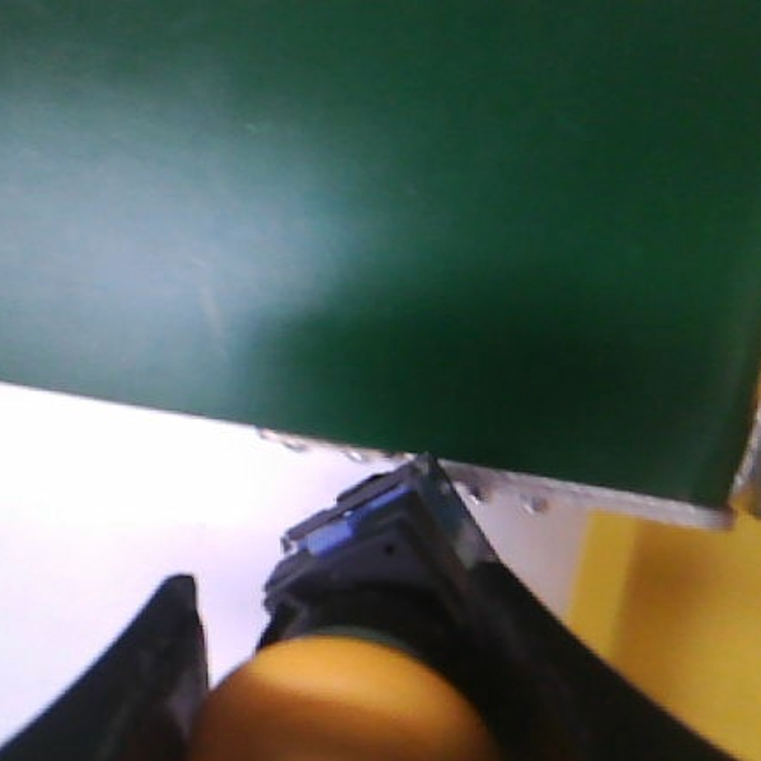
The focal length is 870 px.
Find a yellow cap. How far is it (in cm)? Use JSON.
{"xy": [330, 740], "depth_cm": 8.5}
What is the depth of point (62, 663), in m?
0.28
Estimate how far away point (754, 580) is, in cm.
27.1
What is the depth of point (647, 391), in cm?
20.1
